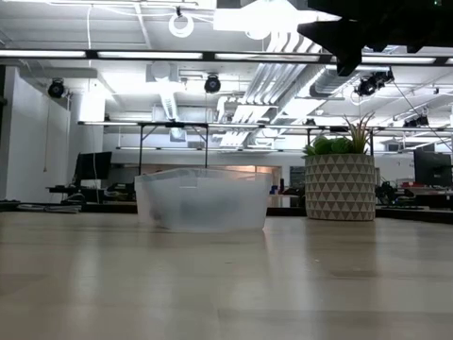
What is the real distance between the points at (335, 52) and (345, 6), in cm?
7.4
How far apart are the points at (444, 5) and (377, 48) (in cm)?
7.1
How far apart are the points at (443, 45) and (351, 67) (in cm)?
9.8
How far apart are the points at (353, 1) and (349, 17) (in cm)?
1.6
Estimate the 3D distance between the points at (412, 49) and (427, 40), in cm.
2.0
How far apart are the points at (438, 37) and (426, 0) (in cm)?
4.4
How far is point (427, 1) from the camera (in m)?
0.338
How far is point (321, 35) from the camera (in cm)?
39.2
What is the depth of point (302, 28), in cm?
39.2
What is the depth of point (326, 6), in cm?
34.3
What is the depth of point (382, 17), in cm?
34.8
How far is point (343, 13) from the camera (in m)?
0.341
